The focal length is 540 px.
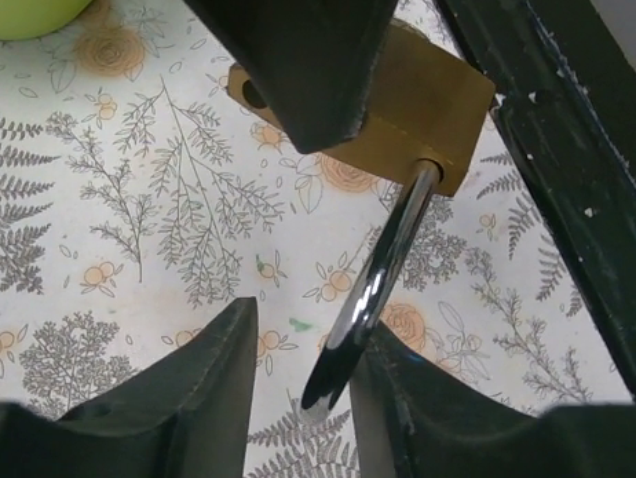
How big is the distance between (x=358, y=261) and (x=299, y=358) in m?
0.067

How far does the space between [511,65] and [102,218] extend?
0.300m

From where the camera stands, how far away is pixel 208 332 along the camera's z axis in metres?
0.115

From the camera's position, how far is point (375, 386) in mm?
93

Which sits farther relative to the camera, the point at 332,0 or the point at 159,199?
the point at 159,199

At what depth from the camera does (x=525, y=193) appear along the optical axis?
349 millimetres

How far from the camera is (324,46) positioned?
0.115 metres

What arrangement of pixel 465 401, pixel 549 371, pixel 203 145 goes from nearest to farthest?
pixel 465 401, pixel 549 371, pixel 203 145

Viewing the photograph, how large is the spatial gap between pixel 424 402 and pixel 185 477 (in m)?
0.035

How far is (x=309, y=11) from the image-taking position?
0.360ft

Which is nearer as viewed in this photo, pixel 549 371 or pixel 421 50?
pixel 421 50

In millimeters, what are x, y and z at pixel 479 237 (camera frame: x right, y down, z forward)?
(99, -1, 332)

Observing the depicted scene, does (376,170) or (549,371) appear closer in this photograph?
(376,170)

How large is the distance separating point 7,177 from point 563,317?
0.332m

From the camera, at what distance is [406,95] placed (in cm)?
14.3

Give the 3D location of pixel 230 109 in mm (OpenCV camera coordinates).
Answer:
(-55, -82, 342)

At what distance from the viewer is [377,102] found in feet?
0.449

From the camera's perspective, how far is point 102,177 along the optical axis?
311mm

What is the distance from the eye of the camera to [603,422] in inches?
1.33

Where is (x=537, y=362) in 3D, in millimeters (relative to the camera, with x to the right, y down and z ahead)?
(124, 70, 306)

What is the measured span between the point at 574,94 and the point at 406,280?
0.201 meters

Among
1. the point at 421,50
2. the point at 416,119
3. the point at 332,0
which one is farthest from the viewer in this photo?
the point at 421,50

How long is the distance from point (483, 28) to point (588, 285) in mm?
203
